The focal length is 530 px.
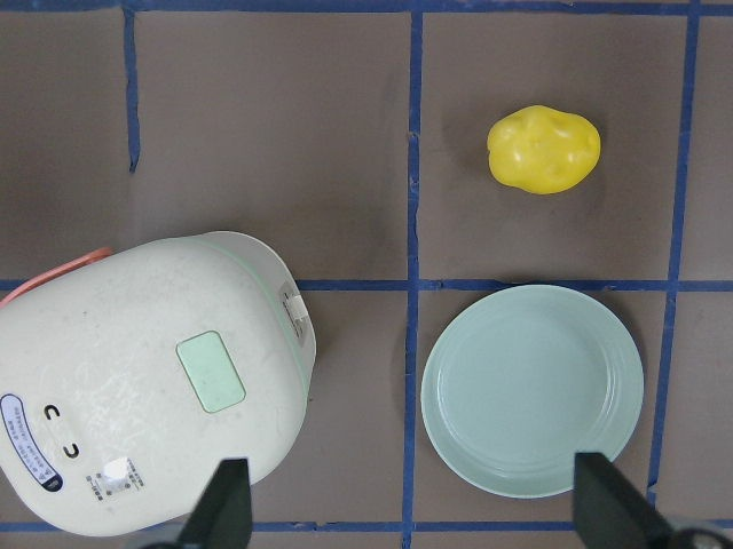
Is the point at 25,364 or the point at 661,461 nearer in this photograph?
the point at 25,364

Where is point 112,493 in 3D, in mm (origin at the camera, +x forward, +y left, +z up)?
(311, 154, -132)

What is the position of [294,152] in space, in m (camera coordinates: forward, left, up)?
(0.469, 0.070, 0.105)

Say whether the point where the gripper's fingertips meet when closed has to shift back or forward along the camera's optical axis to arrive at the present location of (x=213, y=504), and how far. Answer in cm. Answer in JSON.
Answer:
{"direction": "back", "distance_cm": 3.9}

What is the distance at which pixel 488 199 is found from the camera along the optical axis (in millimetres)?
478

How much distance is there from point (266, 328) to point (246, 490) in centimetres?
17.3

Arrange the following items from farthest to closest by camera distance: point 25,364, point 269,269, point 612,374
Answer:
1. point 612,374
2. point 269,269
3. point 25,364

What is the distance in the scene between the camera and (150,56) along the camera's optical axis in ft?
1.495

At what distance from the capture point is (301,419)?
1.091 ft

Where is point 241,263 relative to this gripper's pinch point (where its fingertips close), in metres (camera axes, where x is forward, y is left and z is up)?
(0.163, 0.091, 0.065)

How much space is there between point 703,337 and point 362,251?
333 millimetres

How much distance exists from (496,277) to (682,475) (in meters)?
0.275

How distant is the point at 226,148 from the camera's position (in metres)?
0.468

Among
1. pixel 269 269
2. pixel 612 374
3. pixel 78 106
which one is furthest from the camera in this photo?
pixel 612 374

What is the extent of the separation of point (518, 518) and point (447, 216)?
308 mm

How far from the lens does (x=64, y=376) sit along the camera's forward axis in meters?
0.299

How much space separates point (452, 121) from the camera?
0.467 meters

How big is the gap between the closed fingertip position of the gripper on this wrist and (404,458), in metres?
0.374

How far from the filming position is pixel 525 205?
1.572ft

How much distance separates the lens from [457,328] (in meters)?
0.477

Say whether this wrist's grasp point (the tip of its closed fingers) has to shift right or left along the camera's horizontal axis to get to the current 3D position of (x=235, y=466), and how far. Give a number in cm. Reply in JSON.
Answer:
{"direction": "left", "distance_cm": 4.7}

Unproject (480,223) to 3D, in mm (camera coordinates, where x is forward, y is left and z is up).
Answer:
(481, -97, 43)

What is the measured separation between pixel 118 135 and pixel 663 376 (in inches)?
21.62

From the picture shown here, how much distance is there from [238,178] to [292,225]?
0.206 ft

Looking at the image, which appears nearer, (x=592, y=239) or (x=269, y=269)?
(x=269, y=269)

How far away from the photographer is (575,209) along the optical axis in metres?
0.480

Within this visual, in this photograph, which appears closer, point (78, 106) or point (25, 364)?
point (25, 364)
